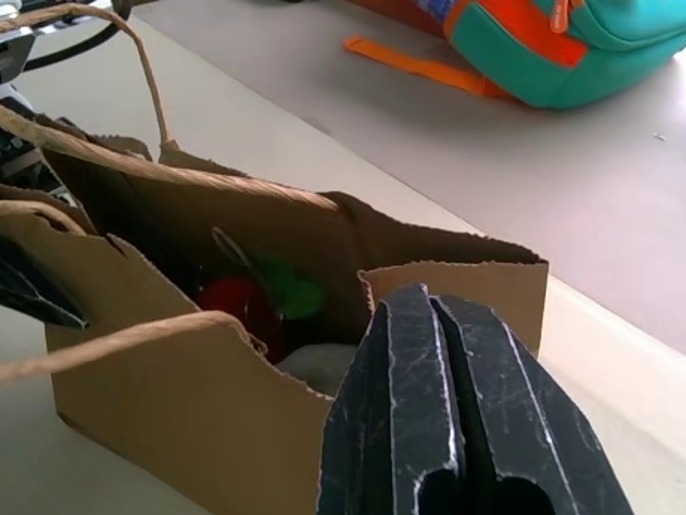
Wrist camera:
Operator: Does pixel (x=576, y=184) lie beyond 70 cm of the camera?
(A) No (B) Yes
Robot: A
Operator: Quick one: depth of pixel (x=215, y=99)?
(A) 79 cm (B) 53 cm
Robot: B
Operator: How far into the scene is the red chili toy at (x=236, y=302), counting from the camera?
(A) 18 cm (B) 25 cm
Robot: B
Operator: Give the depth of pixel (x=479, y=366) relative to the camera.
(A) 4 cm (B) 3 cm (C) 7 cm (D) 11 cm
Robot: C
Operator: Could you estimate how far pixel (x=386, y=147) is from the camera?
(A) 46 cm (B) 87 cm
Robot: A
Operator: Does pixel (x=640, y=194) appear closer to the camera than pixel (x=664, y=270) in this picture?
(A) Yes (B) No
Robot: B
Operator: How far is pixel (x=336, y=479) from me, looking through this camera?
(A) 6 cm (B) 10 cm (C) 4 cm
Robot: A
